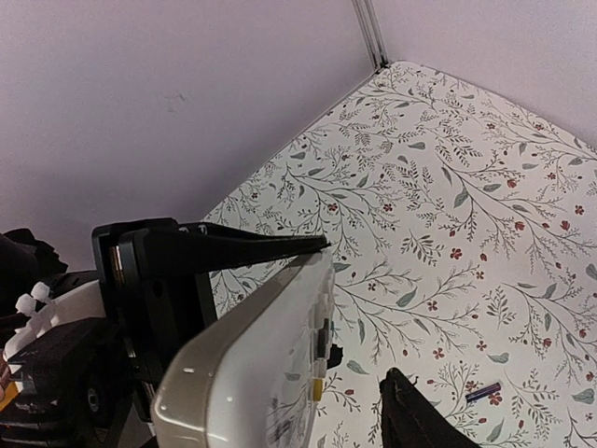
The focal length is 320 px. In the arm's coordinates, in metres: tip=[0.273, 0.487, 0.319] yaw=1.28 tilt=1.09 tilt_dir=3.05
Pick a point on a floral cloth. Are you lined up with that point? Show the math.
Floral cloth: at (451, 198)
Where the gripper would land if lowered straight down: (398, 401)
Error right in the image ≈ 0.125 m
Error up in the image ≈ 0.266 m
Image right, in the arm's axes = (cos(yaw), sin(yaw)) = (cos(1.28), sin(1.28)) = (0.287, 0.958)
Image up, in the arm's axes = (-sin(yaw), cos(yaw)) = (-0.958, 0.287)
Move = error right · image right + error up · image up = 0.125 · (0.287, 0.958) + 0.266 · (-0.958, 0.287) = (-0.219, 0.196) m
Target = tip + move = (0.273, 0.487) + (-0.219, 0.196) = (0.054, 0.683) m
Distance to move = √((-0.219)² + 0.196²) = 0.294 m
Lined up (within 0.02 m)? 0.294 ≥ 0.02, so no
